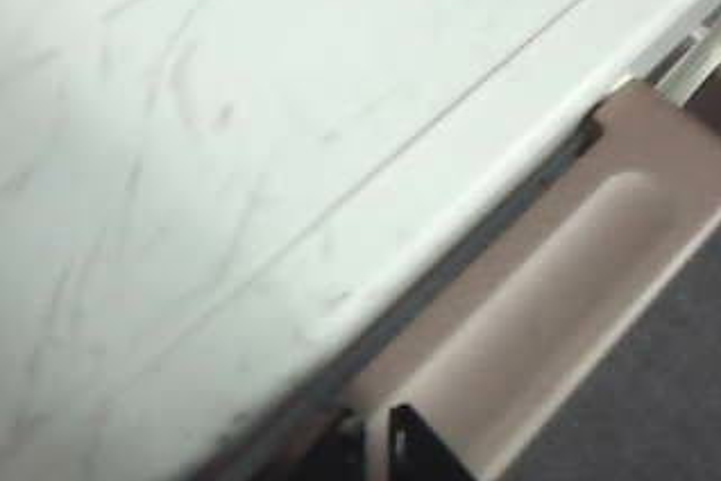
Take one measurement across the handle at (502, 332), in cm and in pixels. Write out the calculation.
True span ≈ 2.3 cm
Edges: (451, 286), (571, 394)
Span in the image = √((571 − 451)² + (394 − 286)²) = 161 px
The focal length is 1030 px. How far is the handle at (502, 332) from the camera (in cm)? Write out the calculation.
Depth = focal length × true span ÷ span in the image = 1030 × 2.3 ÷ 161 = 14.7 cm
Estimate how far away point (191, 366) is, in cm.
12.4
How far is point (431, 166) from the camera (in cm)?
14.3
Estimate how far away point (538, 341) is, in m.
0.148
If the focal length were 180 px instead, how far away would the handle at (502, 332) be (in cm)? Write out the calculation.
Depth = focal length × true span ÷ span in the image = 180 × 2.3 ÷ 161 = 2.6 cm
